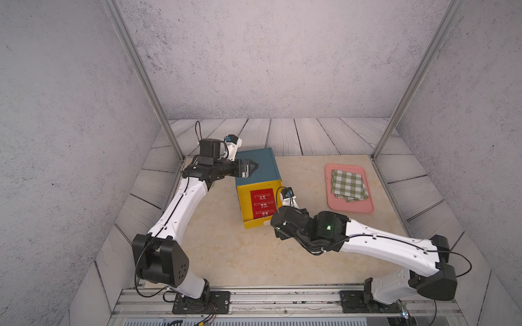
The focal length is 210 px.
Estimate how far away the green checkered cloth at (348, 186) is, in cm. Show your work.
Endpoints: (330, 183), (366, 188)
Physical span ~ 18.3 cm
Apparent span = sqrt((366 - 330)**2 + (188 - 183)**2) = 36 px
Depth = focal length * physical span / apparent span = 210 * 18.3 / 36 = 106.8 cm
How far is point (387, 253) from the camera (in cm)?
42.1
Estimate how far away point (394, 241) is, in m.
0.43
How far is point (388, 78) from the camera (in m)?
0.92
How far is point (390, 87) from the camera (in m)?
0.96
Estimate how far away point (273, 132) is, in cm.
114.9
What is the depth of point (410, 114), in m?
0.97
